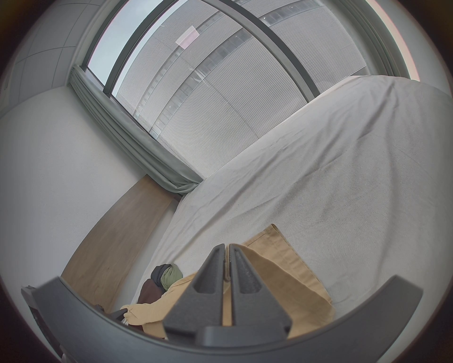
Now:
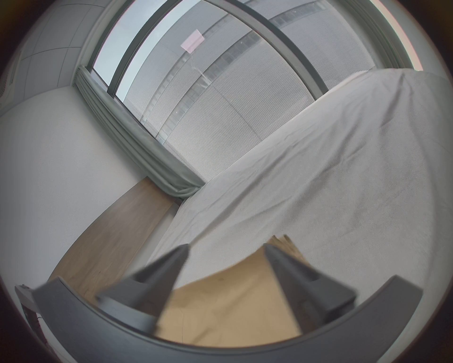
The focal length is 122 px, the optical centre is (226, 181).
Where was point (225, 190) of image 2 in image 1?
[224, 187]
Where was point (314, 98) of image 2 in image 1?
[306, 100]
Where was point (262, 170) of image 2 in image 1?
[256, 170]
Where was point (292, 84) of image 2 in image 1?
[286, 86]
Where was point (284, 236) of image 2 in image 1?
[271, 225]
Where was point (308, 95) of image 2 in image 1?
[300, 96]
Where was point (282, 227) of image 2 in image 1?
[271, 218]
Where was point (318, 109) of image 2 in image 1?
[309, 113]
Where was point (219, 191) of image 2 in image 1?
[218, 188]
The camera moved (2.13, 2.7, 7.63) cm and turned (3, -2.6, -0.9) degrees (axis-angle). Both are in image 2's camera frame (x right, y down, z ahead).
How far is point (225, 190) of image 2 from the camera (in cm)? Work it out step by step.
Match in image 1: (224, 187)
Lens distortion: small
With the camera's turn undone = (224, 187) rotated by (-3, 2.6, 0.9) degrees = (229, 193)
Shift in x = 229 - 225 = 4 px, too small to triangulate
Depth: about 64.3 cm
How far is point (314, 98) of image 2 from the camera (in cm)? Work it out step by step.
Match in image 1: (306, 100)
Lens distortion: too large to triangulate
Depth: about 72.8 cm
